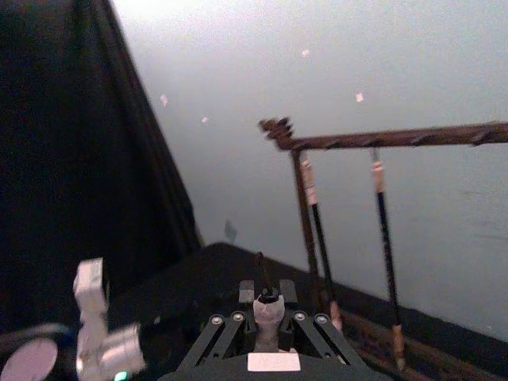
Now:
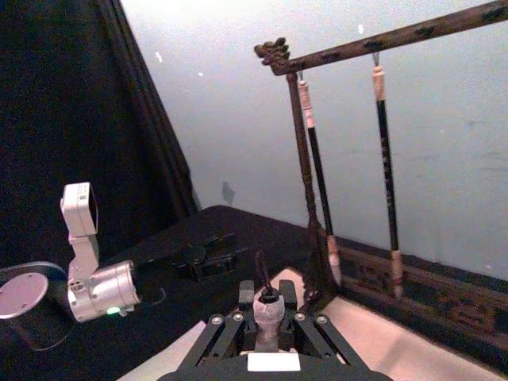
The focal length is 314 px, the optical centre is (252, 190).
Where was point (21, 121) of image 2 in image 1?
[30, 163]
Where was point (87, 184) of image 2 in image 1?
[100, 261]
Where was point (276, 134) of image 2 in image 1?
[278, 182]
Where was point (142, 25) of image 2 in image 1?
[148, 69]
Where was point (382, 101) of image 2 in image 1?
[381, 192]
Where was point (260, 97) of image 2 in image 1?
[263, 147]
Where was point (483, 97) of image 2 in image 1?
[477, 171]
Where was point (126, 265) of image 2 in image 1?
[134, 329]
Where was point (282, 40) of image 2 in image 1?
[286, 119]
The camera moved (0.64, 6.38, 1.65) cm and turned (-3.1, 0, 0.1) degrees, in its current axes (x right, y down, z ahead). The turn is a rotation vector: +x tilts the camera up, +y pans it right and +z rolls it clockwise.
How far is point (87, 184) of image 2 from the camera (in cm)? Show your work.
Match in image 1: (100, 261)
Lens distortion: small
Without the rotation = (100, 261) rotated by (3.1, 0, -0.1) degrees = (102, 244)
Shift in y = 244 − 184 = 60 px
Pixels from centre = 244 − 190 = 54 px
Depth = (focal length × move down − pixels from centre × move ahead) ÷ shift = (314 × 6.38 − 54 × 1.65) ÷ 60 = (2003.32 − 89.1) ÷ 60 = 1914.22 ÷ 60 = 31.9 cm
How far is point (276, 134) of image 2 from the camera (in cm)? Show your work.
Match in image 1: (278, 182)
Lens distortion: small
Without the rotation = (278, 182) rotated by (3.1, 0, -0.1) degrees = (278, 165)
Shift in y = 165 − 134 = 31 px
Pixels from centre = 165 − 190 = -25 px
Depth = (focal length × move down − pixels from centre × move ahead) ÷ shift = (314 × 6.38 − (-25) × 1.65) ÷ 31 = (2003.32 − (-41.25)) ÷ 31 = 2044.57 ÷ 31 = 66.0 cm
